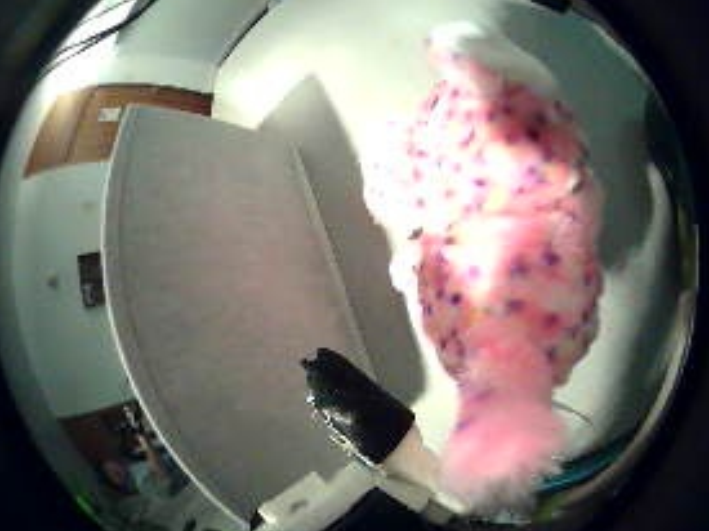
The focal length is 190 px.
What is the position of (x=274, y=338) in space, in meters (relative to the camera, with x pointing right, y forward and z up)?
(-0.047, 0.106, -0.045)

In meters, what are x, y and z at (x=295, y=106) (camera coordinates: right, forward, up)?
(-0.065, 0.174, 0.182)

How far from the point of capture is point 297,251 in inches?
5.57

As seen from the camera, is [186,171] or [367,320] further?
[367,320]

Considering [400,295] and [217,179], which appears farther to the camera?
[400,295]

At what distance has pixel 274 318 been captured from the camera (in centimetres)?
11.0

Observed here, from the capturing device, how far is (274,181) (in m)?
0.140

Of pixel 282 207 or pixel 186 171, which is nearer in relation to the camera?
pixel 186 171

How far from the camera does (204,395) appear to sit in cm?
6.4

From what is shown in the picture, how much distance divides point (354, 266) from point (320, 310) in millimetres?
49

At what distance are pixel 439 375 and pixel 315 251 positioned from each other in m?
0.148

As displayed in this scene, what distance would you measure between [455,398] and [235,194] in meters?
0.235

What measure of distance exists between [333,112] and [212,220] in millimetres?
148

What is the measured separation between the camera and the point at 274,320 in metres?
0.110

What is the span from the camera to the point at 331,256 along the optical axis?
0.172m

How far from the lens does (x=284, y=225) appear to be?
13.8 cm

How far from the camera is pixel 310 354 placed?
0.407ft

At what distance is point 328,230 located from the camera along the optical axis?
177 mm

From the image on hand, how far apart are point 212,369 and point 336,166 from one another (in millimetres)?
176

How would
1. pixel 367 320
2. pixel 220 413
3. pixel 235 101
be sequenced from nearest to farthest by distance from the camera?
pixel 220 413
pixel 367 320
pixel 235 101

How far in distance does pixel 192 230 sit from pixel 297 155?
13.5 centimetres

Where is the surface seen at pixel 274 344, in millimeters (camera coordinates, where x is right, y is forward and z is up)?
(-47, 105, -48)

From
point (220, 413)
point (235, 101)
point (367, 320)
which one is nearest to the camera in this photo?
point (220, 413)
